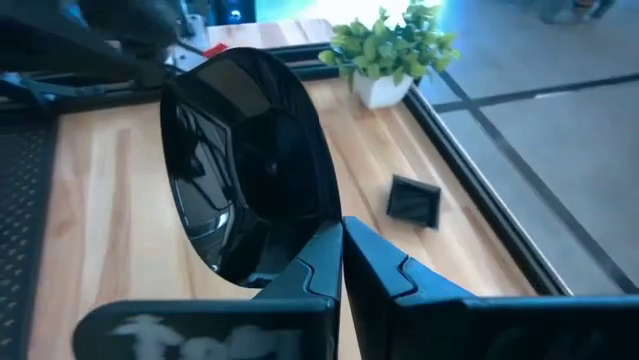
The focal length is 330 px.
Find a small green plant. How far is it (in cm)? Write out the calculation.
Pixel: (380, 51)
Opposite edges: (327, 62), (443, 32)
Apparent size = √((443 − 327)² + (62 − 32)²) = 120 px
Real size ≈ 15.5 cm
Depth = focal length × real size ÷ apparent size = 330 × 15.5 ÷ 120 = 42.6 cm
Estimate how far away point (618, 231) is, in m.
1.471
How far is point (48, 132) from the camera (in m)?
0.408
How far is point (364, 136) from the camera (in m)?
0.468
